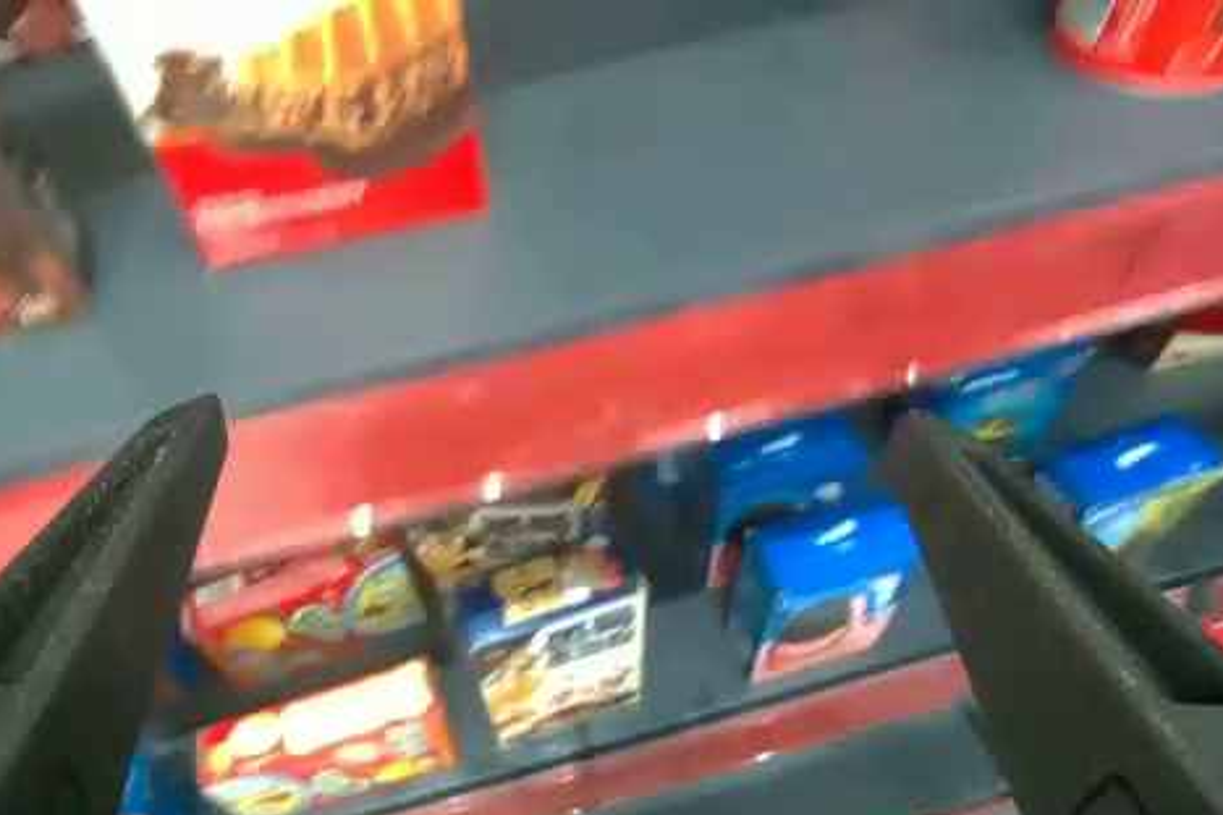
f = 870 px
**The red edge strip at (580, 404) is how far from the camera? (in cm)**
26.8 cm, roughly.

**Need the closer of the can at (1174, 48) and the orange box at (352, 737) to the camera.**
The can is in front.

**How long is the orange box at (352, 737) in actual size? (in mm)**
That's around 153 mm.

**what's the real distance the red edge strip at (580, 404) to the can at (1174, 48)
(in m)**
My estimate is 0.236 m.

